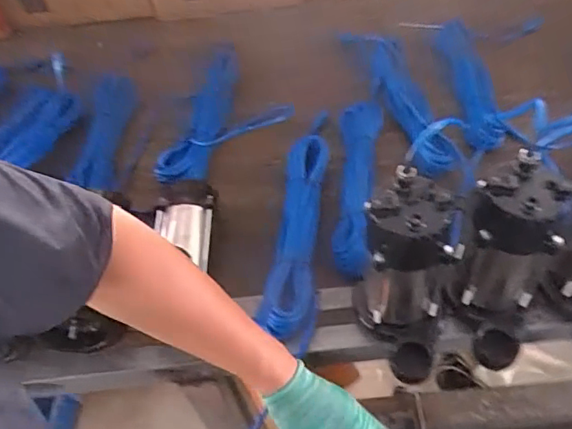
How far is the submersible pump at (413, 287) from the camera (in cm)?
62.6
